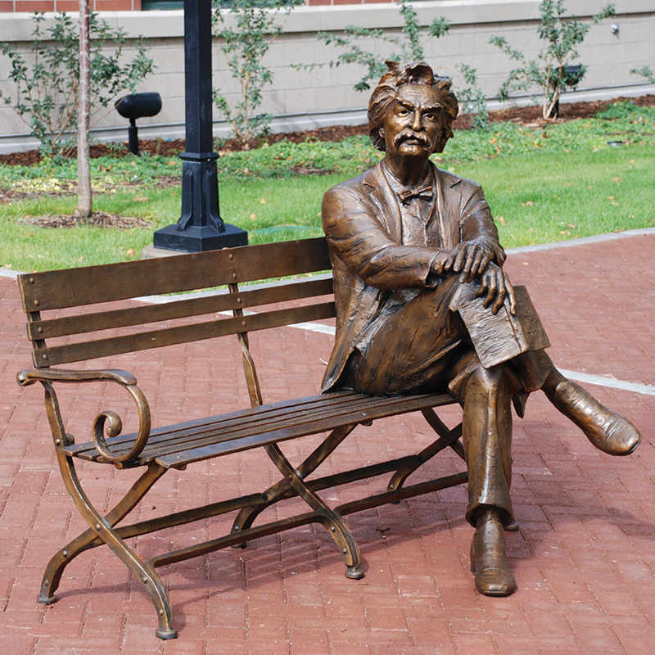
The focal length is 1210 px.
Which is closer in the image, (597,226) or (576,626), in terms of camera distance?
(576,626)

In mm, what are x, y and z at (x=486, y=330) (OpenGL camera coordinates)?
(559, -10, -4250)

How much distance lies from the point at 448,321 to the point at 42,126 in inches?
461

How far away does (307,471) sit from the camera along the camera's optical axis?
4.79 metres

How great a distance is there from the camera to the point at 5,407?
6.32 metres

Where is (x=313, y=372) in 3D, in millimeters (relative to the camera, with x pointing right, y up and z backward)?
(-79, -265, -7074)

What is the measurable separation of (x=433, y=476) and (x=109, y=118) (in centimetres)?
1158

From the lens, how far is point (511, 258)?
10.2m

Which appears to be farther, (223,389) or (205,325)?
(223,389)

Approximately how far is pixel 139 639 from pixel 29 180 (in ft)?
33.3

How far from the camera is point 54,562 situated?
4195 mm

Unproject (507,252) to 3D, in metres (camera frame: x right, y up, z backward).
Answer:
(1.53, 0.64, -10.33)

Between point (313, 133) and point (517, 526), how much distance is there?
42.9 feet

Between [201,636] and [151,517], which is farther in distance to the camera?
[151,517]

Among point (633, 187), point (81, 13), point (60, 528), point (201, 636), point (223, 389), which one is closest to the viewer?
point (201, 636)

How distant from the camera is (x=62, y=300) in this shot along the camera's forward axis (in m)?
4.24

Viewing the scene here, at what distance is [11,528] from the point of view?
15.8ft

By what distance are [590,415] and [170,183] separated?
31.4 feet

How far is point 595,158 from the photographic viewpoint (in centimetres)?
1575

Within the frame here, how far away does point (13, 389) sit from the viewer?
6625 millimetres

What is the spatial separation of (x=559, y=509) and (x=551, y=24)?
15.6 metres

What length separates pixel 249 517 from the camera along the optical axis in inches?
187

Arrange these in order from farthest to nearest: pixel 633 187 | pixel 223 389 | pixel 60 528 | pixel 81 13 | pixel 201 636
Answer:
pixel 633 187
pixel 81 13
pixel 223 389
pixel 60 528
pixel 201 636
